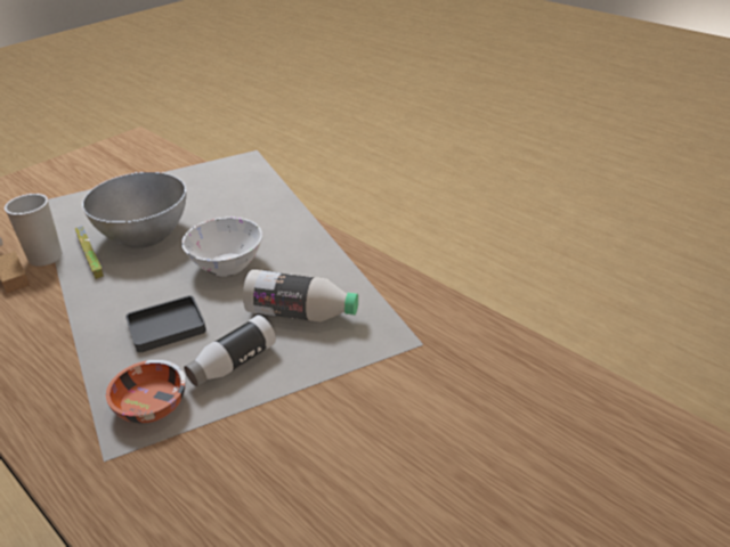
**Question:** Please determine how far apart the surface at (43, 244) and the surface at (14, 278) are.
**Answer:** 7.1 centimetres

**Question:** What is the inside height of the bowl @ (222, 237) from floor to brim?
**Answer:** 4.9 centimetres

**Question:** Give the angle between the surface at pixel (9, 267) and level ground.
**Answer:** 0°

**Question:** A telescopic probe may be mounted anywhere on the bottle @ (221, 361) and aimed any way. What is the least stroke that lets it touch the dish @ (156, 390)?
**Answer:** 0.5 centimetres

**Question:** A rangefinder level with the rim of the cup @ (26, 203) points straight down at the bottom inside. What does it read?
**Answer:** 9.6 centimetres

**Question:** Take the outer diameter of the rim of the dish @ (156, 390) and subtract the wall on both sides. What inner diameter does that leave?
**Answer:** 8.4 centimetres

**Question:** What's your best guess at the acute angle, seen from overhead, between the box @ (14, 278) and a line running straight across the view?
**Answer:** 57°

